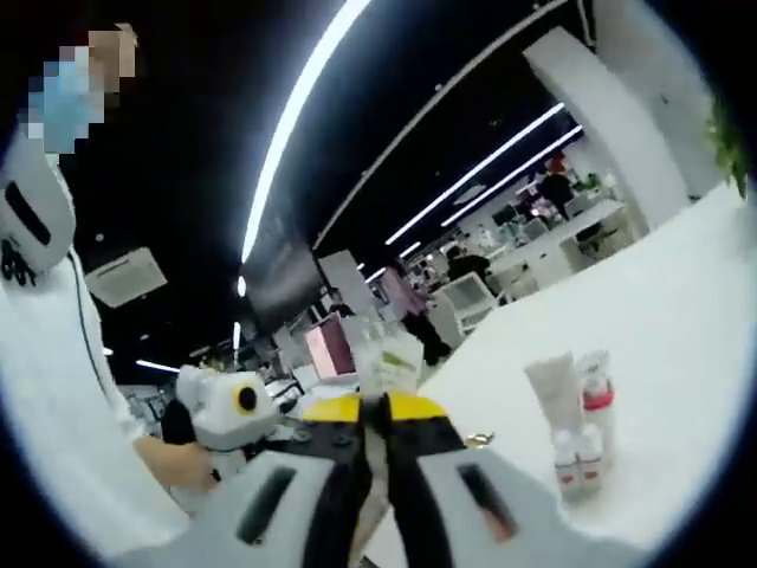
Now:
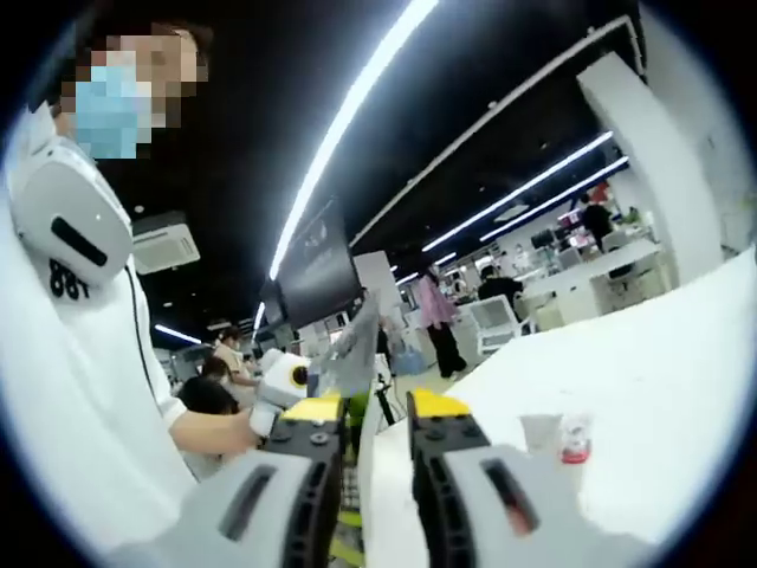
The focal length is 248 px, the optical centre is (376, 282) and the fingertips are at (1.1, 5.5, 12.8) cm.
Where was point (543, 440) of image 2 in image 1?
[558, 386]
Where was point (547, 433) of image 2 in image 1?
[561, 377]
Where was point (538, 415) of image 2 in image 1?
[547, 360]
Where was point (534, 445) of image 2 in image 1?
[546, 396]
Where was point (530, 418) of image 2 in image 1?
[538, 365]
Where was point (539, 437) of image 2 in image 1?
[553, 384]
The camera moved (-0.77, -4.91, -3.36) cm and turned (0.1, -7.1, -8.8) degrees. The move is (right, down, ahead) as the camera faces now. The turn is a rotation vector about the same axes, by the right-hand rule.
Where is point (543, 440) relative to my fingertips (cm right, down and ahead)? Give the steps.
In image 1: (558, 386)
Lens distortion: too large to triangulate
Depth by eye ≈ 20.3 cm
Right of the camera ≈ 20.3 cm
Down from the camera ≈ 19.2 cm
Offset = (right, down, depth) - fingertips = (20.3, 19.2, 20.3) - (1.1, 5.5, 12.8) = (19.2, 13.7, 7.5) cm
Between the fingers? no
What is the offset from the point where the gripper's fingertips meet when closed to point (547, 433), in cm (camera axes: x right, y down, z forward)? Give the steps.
In image 1: (561, 377)
Lens distortion: too large to triangulate
Depth by eye ≈ 20.1 cm
Right of the camera ≈ 20.3 cm
Down from the camera ≈ 18.0 cm
Offset = (right, down, depth) - fingertips = (20.3, 18.0, 20.1) - (1.1, 5.5, 12.8) = (19.2, 12.5, 7.3) cm
Between the fingers? no
